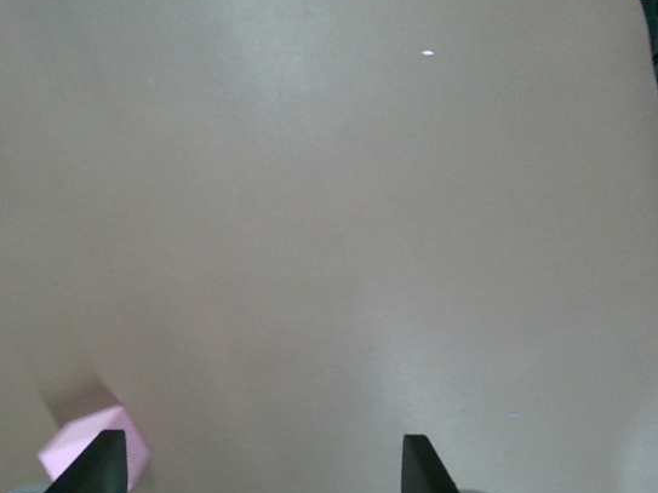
How far ahead of your fingertips is the pink block at (70, 440), counting only the way the gripper faces? Measure in cm. Leave out the unit.

26.5

In the left-right direction, how far is the pink block at (70, 440) from the fingers? Measure in cm.

left 20.1

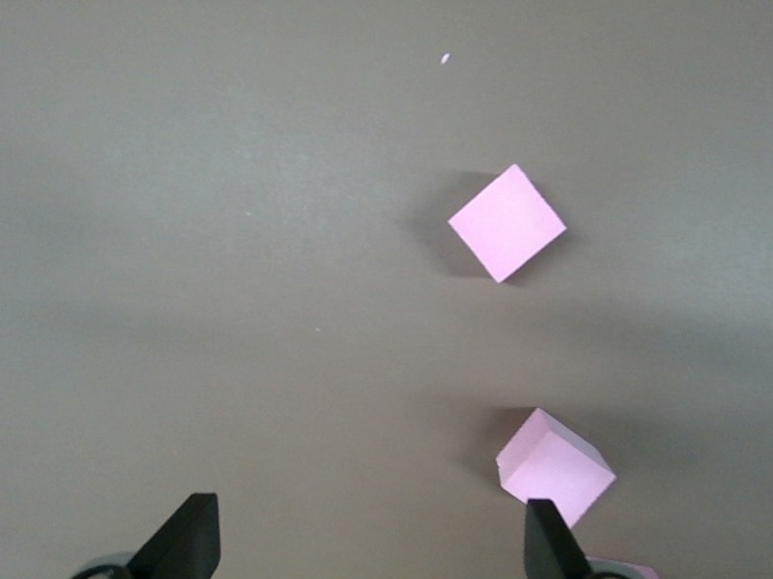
How far ahead of your fingertips is the pink block at (507, 222), counting only the way the gripper faces? Measure in cm. Leave out the unit.

22.0

In the left-right direction, how far is the pink block at (507, 222) from the fingers? Measure in cm.

right 8.2

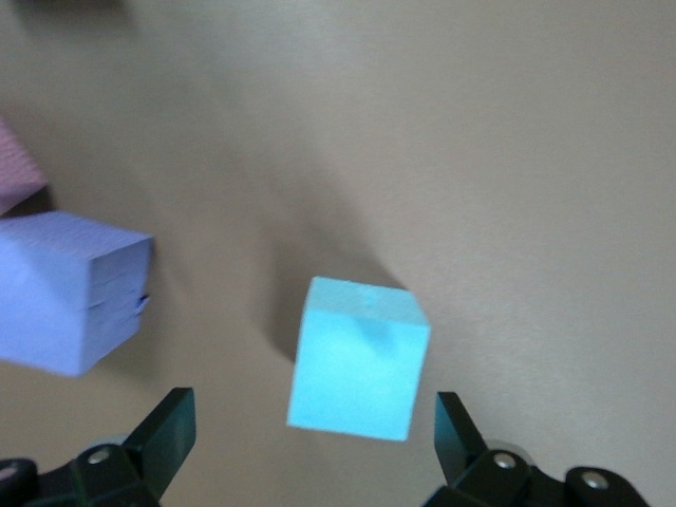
How far ahead of your fingertips is the purple block at (22, 179), counting only the way the gripper faces? Measure in cm. Leave out the unit.

6.3

In the left-right direction, how far is the blue block at (364, 333) from the fingers? Measure in cm.

right 2.1

